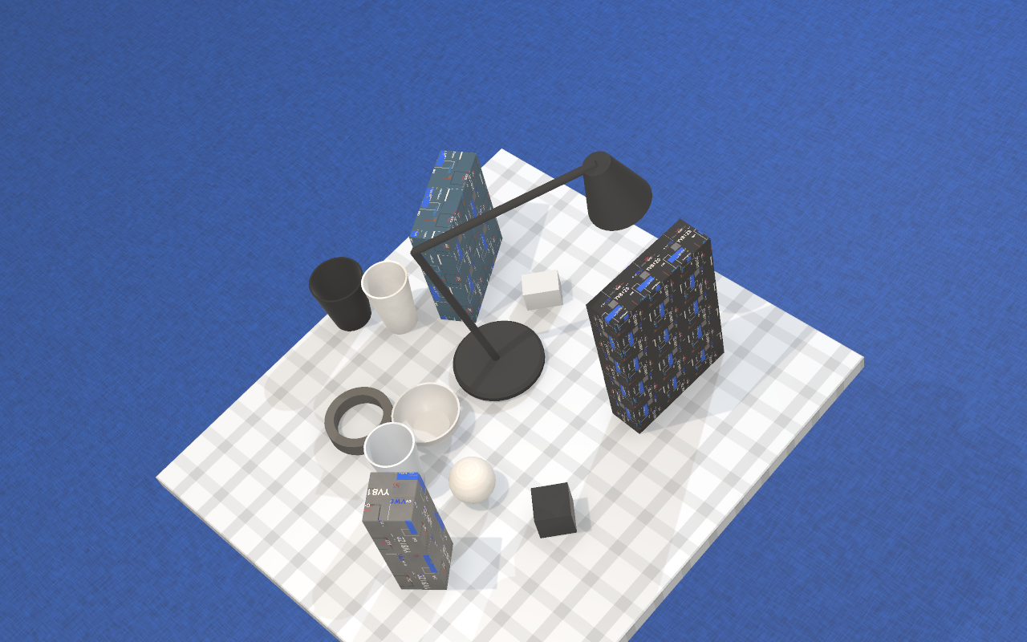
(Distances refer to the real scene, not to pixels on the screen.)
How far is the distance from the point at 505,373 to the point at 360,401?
22.6 cm

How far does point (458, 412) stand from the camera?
2.133 meters

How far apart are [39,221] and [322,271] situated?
146.2 centimetres

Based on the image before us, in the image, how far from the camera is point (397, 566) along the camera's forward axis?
1972 mm

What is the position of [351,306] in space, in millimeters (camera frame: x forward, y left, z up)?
(2250, 248, 23)

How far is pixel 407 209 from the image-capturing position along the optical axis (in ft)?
10.780

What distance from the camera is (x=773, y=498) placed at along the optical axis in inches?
106.73

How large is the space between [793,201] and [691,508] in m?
1.239

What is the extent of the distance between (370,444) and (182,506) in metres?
1.011

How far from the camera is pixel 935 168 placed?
10.104ft

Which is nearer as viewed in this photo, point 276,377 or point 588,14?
point 276,377

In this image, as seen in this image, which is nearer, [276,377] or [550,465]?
[550,465]

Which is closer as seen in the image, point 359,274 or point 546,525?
point 546,525

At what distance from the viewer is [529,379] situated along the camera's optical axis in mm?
2176

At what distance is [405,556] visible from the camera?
1944 millimetres

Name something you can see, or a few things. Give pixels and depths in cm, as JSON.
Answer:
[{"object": "bowl", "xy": [428, 412], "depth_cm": 219.0}, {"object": "cup", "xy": [391, 295], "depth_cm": 219.5}]

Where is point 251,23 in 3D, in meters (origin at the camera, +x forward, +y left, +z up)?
(3.745, 0.669, 0.759)

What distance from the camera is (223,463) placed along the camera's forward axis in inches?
87.07
